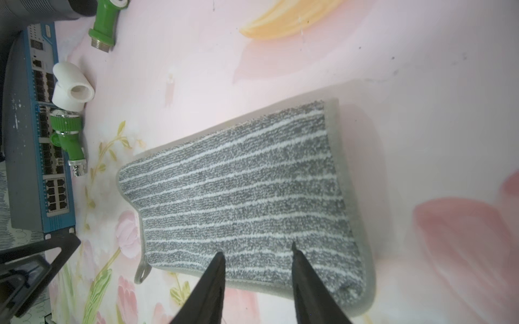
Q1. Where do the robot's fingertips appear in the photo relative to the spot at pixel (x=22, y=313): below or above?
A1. above

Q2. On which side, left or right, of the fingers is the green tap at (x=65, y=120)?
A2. left

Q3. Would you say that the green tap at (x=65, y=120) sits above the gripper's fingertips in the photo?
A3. yes

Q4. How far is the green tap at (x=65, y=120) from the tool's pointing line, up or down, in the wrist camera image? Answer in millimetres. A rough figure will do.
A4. up 2 mm

